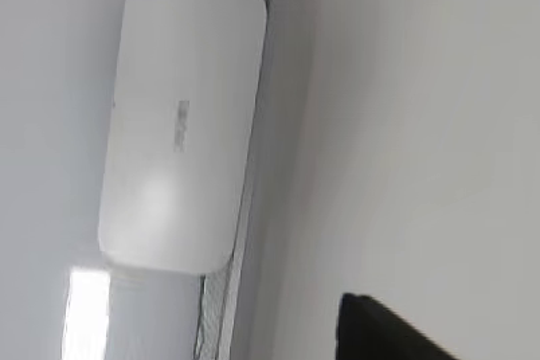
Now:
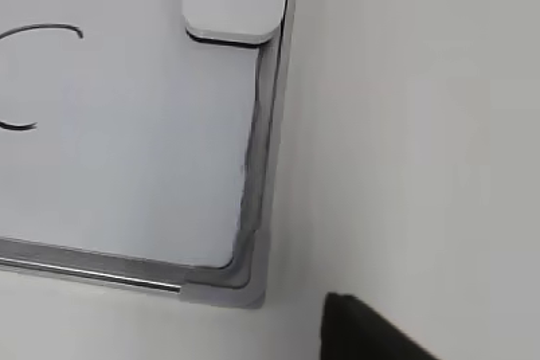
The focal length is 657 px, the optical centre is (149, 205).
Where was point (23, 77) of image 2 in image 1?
out of view
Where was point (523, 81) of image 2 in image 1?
[530, 291]
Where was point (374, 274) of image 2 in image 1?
out of view
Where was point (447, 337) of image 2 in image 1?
out of view
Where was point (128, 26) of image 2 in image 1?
[36, 222]
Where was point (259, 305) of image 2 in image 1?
out of view
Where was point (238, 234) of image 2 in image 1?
out of view
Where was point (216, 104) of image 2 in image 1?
[150, 332]
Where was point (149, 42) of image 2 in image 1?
[64, 245]
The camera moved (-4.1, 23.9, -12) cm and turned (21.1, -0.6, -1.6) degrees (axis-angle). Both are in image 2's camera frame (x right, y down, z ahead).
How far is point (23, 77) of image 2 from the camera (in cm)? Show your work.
In image 1: out of view, so can't triangulate
Depth by eye ≈ 41.7 cm
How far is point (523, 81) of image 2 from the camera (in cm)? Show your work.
In image 1: (530, 291)
Lens distortion: small
Without the rotation = (530, 291) rotated by (-21.1, 0.6, 1.6) degrees = (584, 577)
Disparity in y = 577 − 81 = 496 px
Pixels from centre = 577 − 205 = 372 px
Depth = (focal length × move down − pixels from centre × move ahead) / disparity = (657 × 23.9 − 372 × (-12)) / 496 = (15702.3 − (-4464)) / 496 = 20166.3 / 496 = 40.7 cm
